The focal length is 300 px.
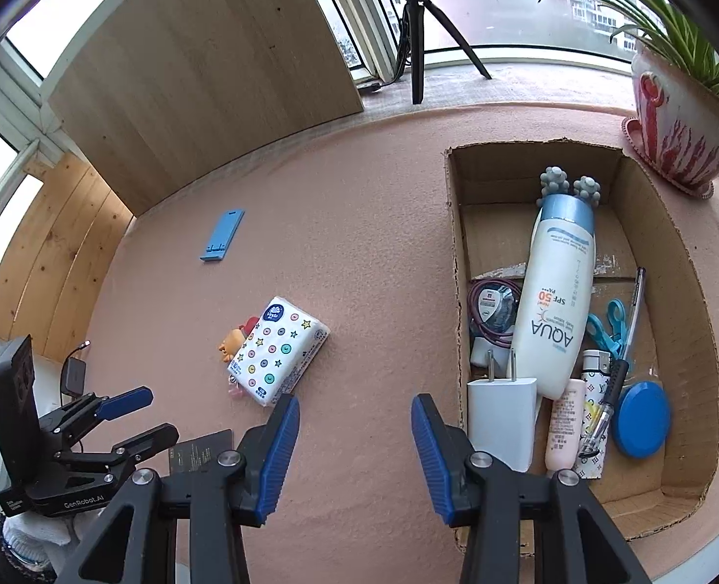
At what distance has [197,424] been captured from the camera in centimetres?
24.3

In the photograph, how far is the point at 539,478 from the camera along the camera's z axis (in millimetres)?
63

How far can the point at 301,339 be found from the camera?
215 mm

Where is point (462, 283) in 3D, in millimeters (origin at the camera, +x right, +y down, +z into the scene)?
(57, -6, 163)

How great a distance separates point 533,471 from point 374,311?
0.166 metres

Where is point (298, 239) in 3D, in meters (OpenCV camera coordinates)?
(-0.063, -0.055, 0.304)

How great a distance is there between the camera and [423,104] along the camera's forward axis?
0.364 m

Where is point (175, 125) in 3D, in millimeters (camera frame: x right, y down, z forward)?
(-313, -301, 394)

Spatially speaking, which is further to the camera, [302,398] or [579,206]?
[302,398]

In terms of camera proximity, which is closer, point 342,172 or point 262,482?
point 262,482

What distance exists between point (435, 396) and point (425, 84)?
1.512ft

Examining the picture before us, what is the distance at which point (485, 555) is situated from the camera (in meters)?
0.038

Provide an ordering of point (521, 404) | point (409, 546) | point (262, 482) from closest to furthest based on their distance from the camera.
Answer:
point (262, 482) < point (521, 404) < point (409, 546)

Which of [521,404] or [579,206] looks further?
[579,206]

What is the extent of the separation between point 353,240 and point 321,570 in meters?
0.282

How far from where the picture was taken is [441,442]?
3.11 inches

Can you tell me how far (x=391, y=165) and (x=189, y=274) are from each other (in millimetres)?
283

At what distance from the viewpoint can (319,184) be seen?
1.101 feet

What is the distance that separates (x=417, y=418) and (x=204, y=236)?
384 mm

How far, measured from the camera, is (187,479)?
6.2 centimetres

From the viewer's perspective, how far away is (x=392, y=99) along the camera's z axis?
0.396 meters

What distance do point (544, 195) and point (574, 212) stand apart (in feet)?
0.118

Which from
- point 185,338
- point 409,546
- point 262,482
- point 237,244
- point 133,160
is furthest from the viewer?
point 133,160
